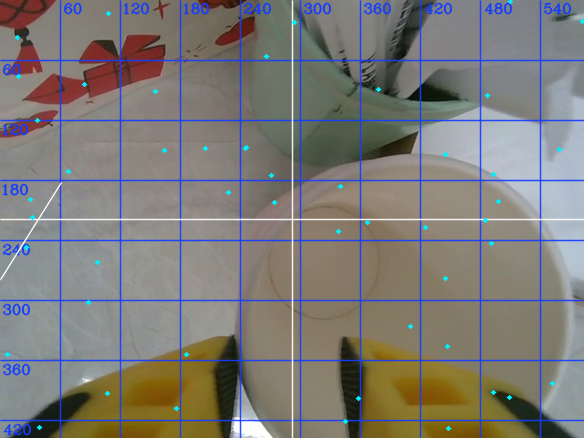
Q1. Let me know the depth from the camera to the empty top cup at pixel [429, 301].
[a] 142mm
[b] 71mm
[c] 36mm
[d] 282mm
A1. a

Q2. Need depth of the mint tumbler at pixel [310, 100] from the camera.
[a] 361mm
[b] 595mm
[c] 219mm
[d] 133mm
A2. d

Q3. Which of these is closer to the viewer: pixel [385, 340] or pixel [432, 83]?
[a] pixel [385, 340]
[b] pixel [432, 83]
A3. b

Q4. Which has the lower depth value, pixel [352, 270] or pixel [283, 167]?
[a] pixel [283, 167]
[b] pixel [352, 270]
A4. b

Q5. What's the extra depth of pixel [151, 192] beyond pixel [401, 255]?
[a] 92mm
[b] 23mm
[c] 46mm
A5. a

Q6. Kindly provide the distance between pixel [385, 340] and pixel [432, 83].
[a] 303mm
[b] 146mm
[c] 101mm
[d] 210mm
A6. c

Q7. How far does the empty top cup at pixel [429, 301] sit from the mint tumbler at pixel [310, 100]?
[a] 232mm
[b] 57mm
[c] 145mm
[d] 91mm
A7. d

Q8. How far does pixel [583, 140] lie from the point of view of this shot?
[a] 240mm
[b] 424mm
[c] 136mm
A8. a

